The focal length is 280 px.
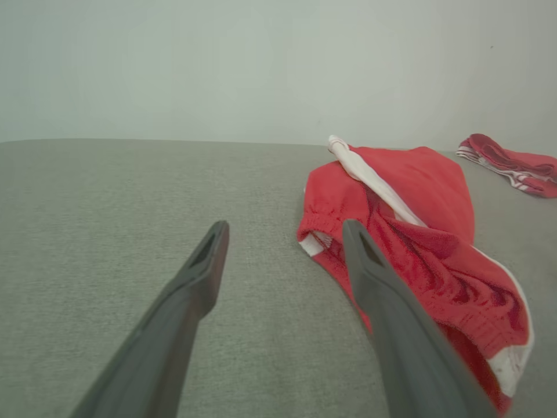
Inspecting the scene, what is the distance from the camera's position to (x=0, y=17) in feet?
1.527

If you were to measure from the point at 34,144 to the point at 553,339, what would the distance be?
632 mm

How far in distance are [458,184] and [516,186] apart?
0.682 ft

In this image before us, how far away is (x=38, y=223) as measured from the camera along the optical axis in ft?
0.810

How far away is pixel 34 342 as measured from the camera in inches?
6.62

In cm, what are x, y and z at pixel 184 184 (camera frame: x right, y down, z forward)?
(-10.5, -2.8, 31.8)

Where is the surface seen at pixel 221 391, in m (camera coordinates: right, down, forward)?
(-0.033, 0.106, 0.159)

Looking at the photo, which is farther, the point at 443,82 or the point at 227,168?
the point at 443,82

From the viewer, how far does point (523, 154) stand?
0.468 meters

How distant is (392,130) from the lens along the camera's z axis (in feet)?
2.309

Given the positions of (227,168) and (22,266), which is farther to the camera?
(227,168)

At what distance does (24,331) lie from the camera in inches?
6.77

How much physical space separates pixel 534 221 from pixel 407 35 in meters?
0.460

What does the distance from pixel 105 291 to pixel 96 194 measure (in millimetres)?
131

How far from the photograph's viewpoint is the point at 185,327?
0.071 meters

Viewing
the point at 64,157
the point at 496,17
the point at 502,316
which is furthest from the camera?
the point at 496,17

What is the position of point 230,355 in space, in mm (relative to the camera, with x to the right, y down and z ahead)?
(-31, 93, 174)

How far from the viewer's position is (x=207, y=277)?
0.272ft

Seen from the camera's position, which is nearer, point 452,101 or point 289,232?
point 289,232

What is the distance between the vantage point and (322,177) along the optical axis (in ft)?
0.932

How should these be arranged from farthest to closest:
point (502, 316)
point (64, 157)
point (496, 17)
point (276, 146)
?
point (496, 17), point (276, 146), point (64, 157), point (502, 316)

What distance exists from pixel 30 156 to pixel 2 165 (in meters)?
0.032

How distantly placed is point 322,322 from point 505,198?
1.165ft
